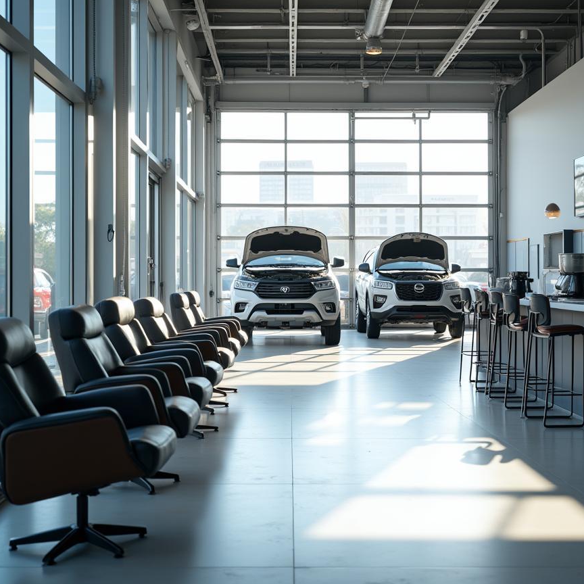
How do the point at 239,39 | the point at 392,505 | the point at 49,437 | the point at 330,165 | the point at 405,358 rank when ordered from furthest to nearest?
the point at 330,165 → the point at 239,39 → the point at 405,358 → the point at 392,505 → the point at 49,437

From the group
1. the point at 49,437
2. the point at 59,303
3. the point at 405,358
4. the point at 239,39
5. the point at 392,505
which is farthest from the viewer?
the point at 239,39

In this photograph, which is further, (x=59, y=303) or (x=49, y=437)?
(x=59, y=303)

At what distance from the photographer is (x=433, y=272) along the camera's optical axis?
12.0 meters

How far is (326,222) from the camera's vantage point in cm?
1571

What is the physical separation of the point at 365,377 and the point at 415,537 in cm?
486

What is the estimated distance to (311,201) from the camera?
1571 cm

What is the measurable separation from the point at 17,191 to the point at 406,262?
866cm

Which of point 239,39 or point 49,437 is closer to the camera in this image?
point 49,437

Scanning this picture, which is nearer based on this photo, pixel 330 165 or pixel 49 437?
pixel 49 437

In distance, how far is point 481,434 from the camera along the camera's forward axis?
16.8 ft

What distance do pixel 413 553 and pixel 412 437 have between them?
2122mm

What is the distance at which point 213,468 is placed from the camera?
4258 millimetres

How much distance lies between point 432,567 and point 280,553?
578mm

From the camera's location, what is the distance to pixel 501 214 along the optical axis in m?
15.5

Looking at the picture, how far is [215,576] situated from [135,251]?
245 inches

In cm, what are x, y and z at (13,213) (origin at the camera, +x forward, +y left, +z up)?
(448, 163, 46)

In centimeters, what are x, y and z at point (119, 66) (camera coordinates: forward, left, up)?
(655, 148, 194)

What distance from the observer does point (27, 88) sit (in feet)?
14.8

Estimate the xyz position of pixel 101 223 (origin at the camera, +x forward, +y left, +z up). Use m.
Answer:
(6.28, 1.57, 0.57)

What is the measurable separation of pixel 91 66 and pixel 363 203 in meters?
10.1

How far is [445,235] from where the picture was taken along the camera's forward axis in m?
15.8

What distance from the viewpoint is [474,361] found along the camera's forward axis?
30.3 ft
